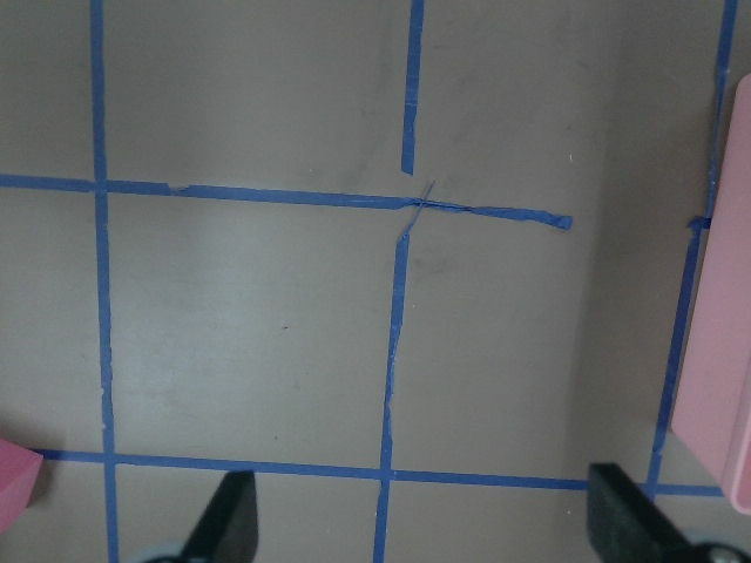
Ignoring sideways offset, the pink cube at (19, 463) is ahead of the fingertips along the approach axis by 0.275 m.
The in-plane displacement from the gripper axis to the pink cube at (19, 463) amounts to 0.312 m left and 0.122 m down.
